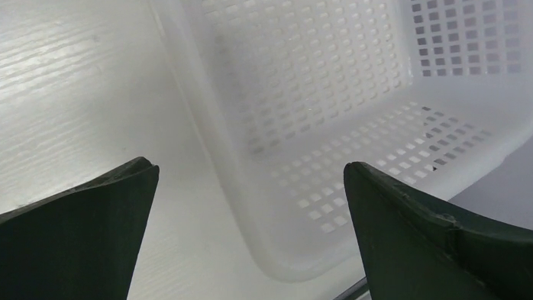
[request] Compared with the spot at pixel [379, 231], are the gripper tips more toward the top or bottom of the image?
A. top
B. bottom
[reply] A
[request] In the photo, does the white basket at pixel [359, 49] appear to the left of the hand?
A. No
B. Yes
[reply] A
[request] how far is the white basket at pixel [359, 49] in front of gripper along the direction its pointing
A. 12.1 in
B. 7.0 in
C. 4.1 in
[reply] B
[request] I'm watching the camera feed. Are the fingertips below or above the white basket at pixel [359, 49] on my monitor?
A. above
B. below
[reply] B
